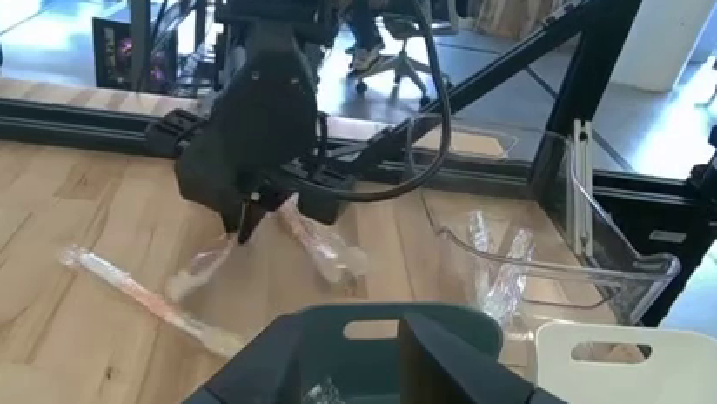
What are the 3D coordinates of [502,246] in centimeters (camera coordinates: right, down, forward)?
(14.6, 4.7, 59.5)

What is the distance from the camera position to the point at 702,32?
4.048 m

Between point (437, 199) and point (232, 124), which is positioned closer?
point (232, 124)

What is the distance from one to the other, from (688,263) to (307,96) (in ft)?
2.030

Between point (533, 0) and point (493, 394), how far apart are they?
5132 millimetres

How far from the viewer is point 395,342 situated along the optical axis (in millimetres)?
368

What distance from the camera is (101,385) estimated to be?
352 millimetres

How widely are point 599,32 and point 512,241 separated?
23.0 cm

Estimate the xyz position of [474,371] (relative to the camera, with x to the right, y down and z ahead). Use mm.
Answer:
(16, 24, 80)

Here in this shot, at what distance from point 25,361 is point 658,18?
4.434 metres

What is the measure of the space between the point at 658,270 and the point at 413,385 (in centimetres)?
39.8

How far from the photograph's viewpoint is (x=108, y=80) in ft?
7.974

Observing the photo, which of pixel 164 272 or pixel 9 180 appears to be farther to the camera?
pixel 9 180

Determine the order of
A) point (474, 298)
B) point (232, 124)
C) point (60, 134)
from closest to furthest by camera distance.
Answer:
1. point (232, 124)
2. point (474, 298)
3. point (60, 134)

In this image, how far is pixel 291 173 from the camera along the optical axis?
44.7cm

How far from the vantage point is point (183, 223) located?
20.83 inches

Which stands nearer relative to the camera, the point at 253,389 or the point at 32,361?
the point at 253,389

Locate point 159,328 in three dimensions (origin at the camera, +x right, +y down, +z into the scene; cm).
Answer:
(-15.0, 9.5, 40.8)

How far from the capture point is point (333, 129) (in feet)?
2.527

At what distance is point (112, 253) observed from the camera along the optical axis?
47.2cm

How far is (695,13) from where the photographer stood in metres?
3.958

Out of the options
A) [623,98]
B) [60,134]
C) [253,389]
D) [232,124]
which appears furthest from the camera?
[623,98]

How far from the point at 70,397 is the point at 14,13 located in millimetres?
4170
